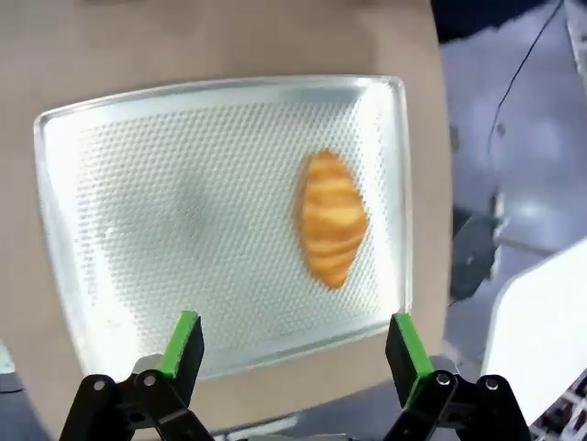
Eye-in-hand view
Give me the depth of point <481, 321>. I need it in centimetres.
180.1 centimetres.
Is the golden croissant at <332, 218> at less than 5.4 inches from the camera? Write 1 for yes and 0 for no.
0
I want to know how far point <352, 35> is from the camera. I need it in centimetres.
34.0 centimetres.
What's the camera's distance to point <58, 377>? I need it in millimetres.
294 millimetres.
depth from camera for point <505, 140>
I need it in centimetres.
161.7 centimetres.
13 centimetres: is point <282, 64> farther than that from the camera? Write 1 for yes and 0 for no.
1
